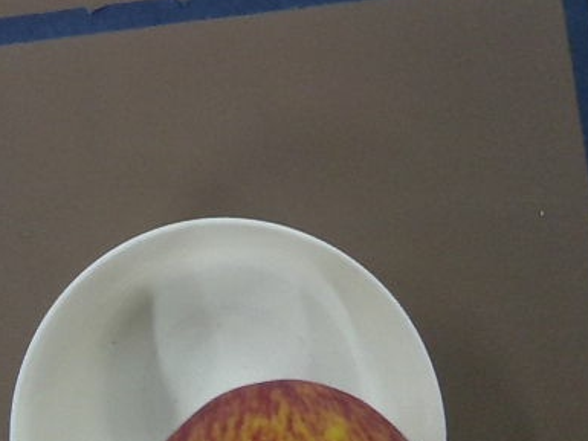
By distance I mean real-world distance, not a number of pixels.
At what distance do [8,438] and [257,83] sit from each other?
150 millimetres

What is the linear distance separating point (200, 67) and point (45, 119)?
0.057 meters

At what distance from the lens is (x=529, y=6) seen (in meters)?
0.246

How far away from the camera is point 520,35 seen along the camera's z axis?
246mm

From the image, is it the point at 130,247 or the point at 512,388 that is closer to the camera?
the point at 130,247

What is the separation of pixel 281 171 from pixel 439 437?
3.82 inches

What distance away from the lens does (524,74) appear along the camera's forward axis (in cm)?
24.6

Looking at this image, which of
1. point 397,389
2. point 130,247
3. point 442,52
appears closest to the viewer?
point 130,247

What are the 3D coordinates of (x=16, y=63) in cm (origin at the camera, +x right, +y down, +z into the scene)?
(-9.7, -5.5, 24.0)

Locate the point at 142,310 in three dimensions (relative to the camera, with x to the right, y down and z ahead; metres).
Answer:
(-0.049, 0.029, 0.231)

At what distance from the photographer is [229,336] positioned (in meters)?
0.237

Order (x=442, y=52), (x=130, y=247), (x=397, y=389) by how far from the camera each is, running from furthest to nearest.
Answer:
(x=442, y=52) > (x=397, y=389) > (x=130, y=247)

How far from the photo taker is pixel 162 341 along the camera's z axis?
23.5 centimetres

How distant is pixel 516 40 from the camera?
24.6cm

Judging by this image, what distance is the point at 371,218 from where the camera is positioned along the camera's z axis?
245 millimetres

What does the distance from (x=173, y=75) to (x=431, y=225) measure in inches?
4.03

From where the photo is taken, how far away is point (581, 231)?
0.248 m

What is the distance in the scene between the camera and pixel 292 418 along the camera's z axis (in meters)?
0.157

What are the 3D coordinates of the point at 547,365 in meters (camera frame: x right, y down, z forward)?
(0.085, 0.048, 0.248)

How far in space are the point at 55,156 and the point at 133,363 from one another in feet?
0.249

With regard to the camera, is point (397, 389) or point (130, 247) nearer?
point (130, 247)

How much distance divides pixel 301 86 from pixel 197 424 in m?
0.125

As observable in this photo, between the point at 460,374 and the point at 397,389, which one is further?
the point at 460,374
